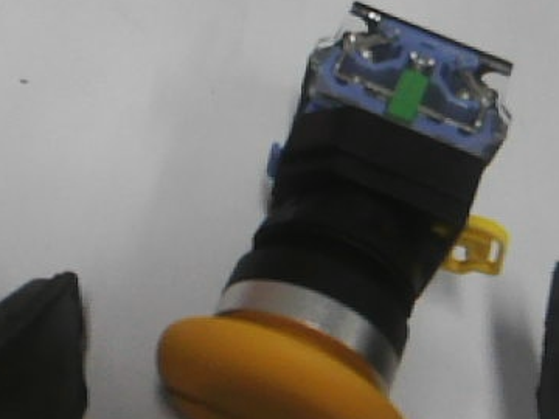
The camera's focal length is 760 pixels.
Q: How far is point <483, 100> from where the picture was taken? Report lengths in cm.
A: About 13.1 cm from the camera.
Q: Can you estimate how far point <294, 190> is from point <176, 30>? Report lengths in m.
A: ~0.064 m
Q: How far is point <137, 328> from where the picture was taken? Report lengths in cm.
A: Looks like 13.8 cm.
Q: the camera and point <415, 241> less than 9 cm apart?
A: No.
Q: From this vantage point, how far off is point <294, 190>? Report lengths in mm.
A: Approximately 124 mm.
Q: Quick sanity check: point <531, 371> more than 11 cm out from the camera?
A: Yes.
